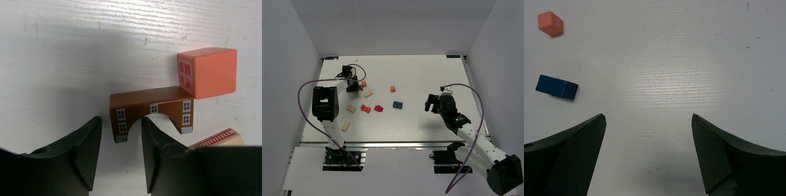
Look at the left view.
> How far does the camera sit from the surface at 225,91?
0.121 meters.
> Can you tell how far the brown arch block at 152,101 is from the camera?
0.119 meters.
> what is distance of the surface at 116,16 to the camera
0.125 meters.
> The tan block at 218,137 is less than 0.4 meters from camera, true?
Yep.
